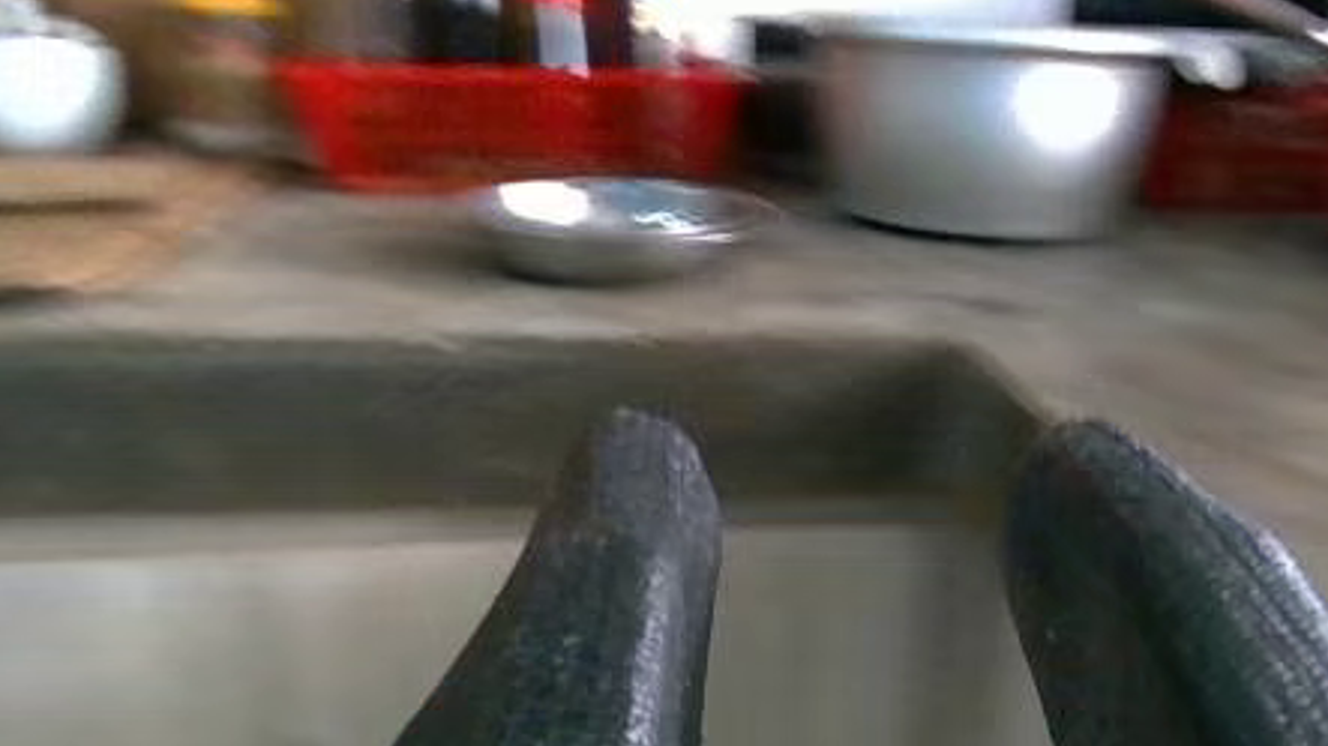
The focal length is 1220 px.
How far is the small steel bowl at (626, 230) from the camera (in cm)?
60.3
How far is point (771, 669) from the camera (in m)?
0.577
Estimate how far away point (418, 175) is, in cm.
83.2
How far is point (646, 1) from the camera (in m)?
0.832
